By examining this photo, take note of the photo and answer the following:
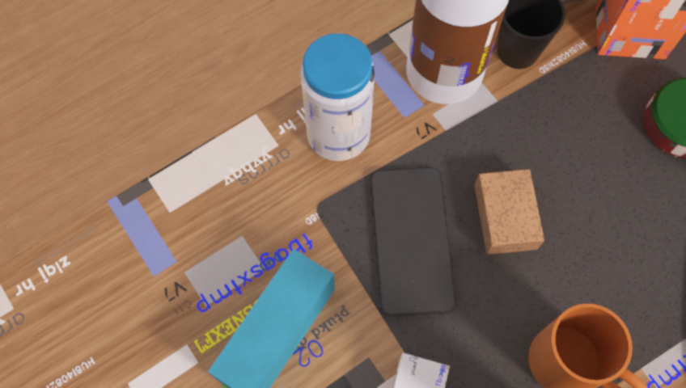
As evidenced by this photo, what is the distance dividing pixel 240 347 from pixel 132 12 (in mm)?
1166

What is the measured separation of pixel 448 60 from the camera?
31.13 inches

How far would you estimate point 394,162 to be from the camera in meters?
0.849

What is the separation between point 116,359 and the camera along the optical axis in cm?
77.5

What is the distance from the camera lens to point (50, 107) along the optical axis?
1.606 m

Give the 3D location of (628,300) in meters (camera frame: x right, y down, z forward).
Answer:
(0.290, 0.108, 0.794)

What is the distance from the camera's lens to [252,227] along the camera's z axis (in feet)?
2.704

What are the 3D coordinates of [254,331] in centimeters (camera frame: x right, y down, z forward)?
(-8.2, 12.7, 72.2)

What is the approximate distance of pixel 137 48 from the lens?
1656 mm

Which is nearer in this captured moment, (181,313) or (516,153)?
(181,313)

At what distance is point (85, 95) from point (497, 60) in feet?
3.317

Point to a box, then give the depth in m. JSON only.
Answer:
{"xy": [508, 212], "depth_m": 0.794}

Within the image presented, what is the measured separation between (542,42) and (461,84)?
95 millimetres

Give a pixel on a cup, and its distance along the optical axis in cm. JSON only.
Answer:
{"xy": [529, 24], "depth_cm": 88.8}

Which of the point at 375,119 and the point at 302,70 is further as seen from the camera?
the point at 375,119

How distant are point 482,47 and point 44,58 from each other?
1.169 meters

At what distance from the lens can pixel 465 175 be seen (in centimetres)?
84.4

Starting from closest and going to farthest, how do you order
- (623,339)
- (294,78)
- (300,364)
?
(623,339) → (300,364) → (294,78)

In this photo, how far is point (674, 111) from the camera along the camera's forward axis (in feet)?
2.729
